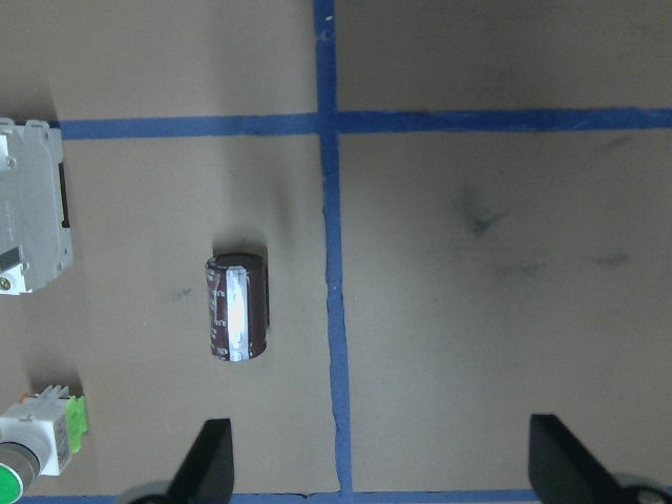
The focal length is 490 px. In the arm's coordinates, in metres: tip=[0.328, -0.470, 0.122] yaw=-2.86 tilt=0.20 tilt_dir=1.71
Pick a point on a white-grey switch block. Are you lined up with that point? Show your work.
White-grey switch block: pixel (27, 206)
Spot straight below the gripper: (367, 298)
Offset right in the image ≈ -0.158 m
Offset up in the image ≈ 0.059 m
Image right, in the arm's axes = (cos(yaw), sin(yaw)) = (cos(-2.86), sin(-2.86)) = (-0.961, -0.278)
Image up, in the arm's axes = (-sin(yaw), cos(yaw)) = (0.278, -0.961)
Move = offset right × image right + offset up × image up = -0.158 × (-0.961, -0.278) + 0.059 × (0.278, -0.961) = (0.168, -0.013) m
Goal = tip + move = (0.328, -0.470) + (0.168, -0.013) = (0.496, -0.483) m
Length of the move = √(0.168² + (-0.013)²) = 0.169 m
Lined up (within 0.02 m)? 0.169 ≥ 0.02, so no
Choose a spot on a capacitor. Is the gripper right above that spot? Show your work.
Capacitor: pixel (237, 306)
Spot straight below the gripper: (367, 298)
Offset right in the image ≈ -0.065 m
Offset up in the image ≈ 0.007 m
Image right, in the arm's axes = (cos(yaw), sin(yaw)) = (cos(-2.86), sin(-2.86)) = (-0.961, -0.278)
Image up, in the arm's axes = (-sin(yaw), cos(yaw)) = (0.278, -0.961)
Move = offset right × image right + offset up × image up = -0.065 × (-0.961, -0.278) + 0.007 × (0.278, -0.961) = (0.064, 0.011) m
Goal = tip + move = (0.328, -0.470) + (0.064, 0.011) = (0.392, -0.459) m
Length of the move = √(0.064² + 0.011²) = 0.065 m
Lined up (within 0.02 m)? 0.065 ≥ 0.02, so no
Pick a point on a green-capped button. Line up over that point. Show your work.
Green-capped button: pixel (37, 446)
Spot straight below the gripper: (367, 298)
Offset right in the image ≈ -0.175 m
Offset up in the image ≈ -0.070 m
Image right, in the arm's axes = (cos(yaw), sin(yaw)) = (cos(-2.86), sin(-2.86)) = (-0.961, -0.278)
Image up, in the arm's axes = (-sin(yaw), cos(yaw)) = (0.278, -0.961)
Move = offset right × image right + offset up × image up = -0.175 × (-0.961, -0.278) + (-0.070) × (0.278, -0.961) = (0.149, 0.116) m
Goal = tip + move = (0.328, -0.470) + (0.149, 0.116) = (0.477, -0.354) m
Length of the move = √(0.149² + 0.116²) = 0.189 m
Lined up already (within 0.02 m)? 0.189 ≥ 0.02, so no
